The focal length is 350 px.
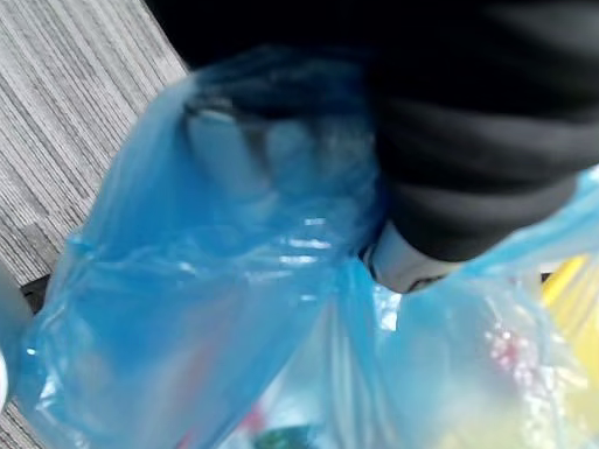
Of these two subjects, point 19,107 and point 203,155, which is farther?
point 19,107

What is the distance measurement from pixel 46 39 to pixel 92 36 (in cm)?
6.3

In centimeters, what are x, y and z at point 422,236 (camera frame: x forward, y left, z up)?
(6.1, -2.2, -0.2)

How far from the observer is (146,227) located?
0.108m

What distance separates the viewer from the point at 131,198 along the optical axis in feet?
0.360

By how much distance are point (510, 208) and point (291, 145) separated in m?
0.044

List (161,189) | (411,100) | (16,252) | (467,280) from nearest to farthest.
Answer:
1. (411,100)
2. (161,189)
3. (467,280)
4. (16,252)

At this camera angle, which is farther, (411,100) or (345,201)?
(345,201)

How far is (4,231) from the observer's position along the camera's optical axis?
54.4cm

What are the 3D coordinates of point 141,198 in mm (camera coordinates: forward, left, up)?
(107, 45, 7)

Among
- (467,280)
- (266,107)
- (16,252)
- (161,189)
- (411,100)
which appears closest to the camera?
(411,100)

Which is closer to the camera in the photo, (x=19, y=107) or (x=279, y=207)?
(x=279, y=207)

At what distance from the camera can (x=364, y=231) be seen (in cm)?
8.6

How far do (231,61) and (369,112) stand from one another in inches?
1.09

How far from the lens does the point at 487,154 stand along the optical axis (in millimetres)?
45

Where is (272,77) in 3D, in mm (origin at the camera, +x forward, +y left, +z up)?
(68, 5, 27)

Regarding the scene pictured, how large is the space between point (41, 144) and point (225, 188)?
24.22 inches

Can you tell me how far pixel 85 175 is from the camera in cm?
58.4

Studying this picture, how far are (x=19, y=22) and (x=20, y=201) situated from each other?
26.8 cm

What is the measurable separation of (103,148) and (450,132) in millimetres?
645

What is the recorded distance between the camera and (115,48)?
620 millimetres

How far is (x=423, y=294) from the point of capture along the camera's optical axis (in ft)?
0.442

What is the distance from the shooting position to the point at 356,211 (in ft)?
0.272
